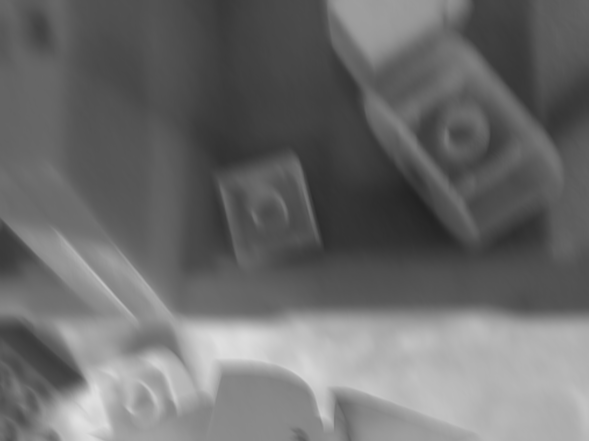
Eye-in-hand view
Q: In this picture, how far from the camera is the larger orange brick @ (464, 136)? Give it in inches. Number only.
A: 6
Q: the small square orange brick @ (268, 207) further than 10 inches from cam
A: no
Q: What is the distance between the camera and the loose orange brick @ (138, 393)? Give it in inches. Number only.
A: 7
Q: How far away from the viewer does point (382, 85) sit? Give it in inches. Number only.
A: 7
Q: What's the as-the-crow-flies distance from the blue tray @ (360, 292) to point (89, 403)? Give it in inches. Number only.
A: 6
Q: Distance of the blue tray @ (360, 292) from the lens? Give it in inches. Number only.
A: 5
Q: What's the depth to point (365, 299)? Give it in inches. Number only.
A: 5
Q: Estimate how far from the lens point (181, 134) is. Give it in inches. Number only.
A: 6
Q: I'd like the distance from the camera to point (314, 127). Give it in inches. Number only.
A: 8
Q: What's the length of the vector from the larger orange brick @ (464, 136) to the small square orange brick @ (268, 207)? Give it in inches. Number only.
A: 3
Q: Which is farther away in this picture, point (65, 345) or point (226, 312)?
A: point (65, 345)
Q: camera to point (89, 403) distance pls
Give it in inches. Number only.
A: 8
